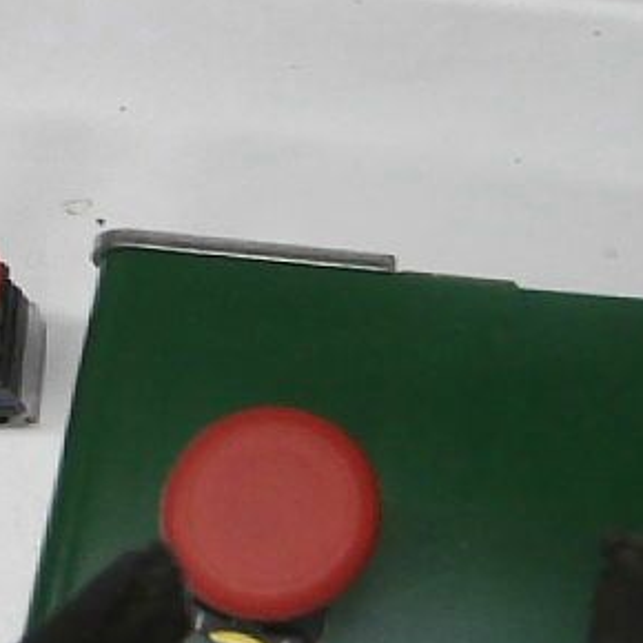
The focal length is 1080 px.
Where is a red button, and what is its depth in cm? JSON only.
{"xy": [273, 493], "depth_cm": 20.9}
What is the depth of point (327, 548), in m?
0.207
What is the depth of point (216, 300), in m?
0.282
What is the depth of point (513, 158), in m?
0.380
